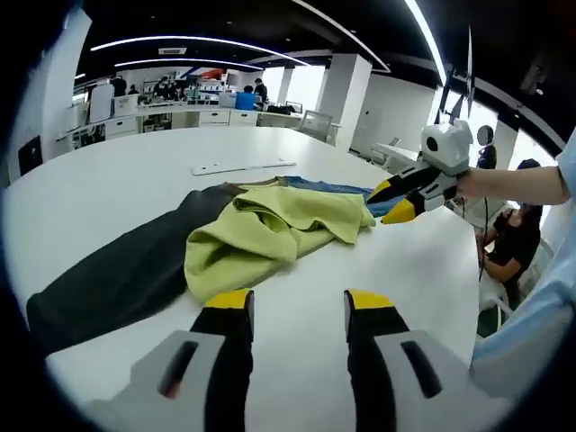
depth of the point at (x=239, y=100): From where the picture was taken, the point at (x=239, y=100) is about 217cm away.
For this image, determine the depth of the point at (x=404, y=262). Seen from the camera, the point at (x=404, y=262) lies at a depth of 26cm.
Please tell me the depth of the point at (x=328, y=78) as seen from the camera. Relative to the camera, the point at (x=328, y=78) sits at a depth of 377cm.
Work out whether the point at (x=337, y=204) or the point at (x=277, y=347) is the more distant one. Of the two, the point at (x=337, y=204) and the point at (x=277, y=347), the farther is the point at (x=337, y=204).
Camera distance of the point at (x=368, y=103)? The depth at the point at (x=368, y=103) is 439cm.
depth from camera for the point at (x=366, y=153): Seen from the camera, the point at (x=366, y=153) lies at a depth of 467cm.
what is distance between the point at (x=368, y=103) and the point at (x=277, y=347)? The vector from the point at (x=368, y=103) to the point at (x=277, y=347) has a length of 562cm.
